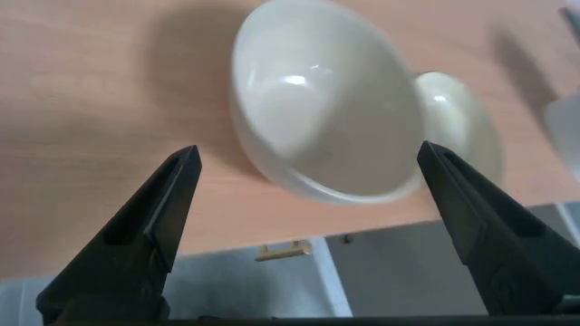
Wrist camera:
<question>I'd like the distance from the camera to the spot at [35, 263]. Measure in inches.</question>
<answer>5in</answer>
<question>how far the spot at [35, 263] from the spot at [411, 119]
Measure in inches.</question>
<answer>9in</answer>
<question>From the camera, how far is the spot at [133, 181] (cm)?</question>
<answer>17cm</answer>
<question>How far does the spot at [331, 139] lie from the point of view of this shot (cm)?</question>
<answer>23cm</answer>
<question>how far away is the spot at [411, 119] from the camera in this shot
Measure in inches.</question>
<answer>8in</answer>
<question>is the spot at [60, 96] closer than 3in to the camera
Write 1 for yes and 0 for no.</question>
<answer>0</answer>
